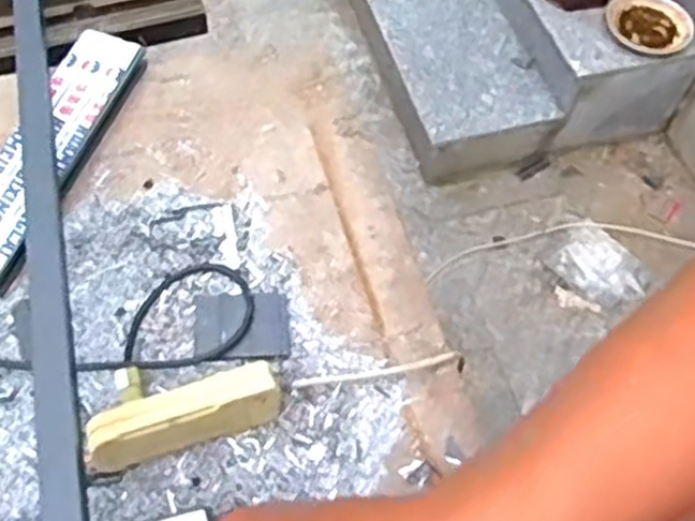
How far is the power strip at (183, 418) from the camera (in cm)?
71.3
